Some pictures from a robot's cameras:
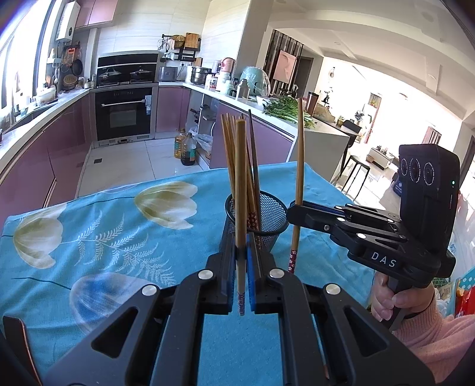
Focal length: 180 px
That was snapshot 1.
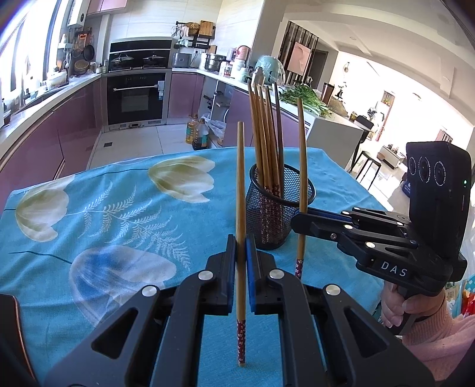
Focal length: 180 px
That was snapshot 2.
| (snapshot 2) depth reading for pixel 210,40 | 203.4 cm |
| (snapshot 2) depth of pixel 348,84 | 363.2 cm |
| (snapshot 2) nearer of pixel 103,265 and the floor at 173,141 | pixel 103,265 |
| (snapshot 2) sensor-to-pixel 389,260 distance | 7.9 cm |
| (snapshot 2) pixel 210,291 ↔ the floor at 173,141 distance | 209.3 cm |
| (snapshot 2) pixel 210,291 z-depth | 7.1 cm |
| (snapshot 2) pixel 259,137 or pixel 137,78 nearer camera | pixel 259,137 |
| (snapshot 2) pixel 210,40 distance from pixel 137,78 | 129.1 cm |
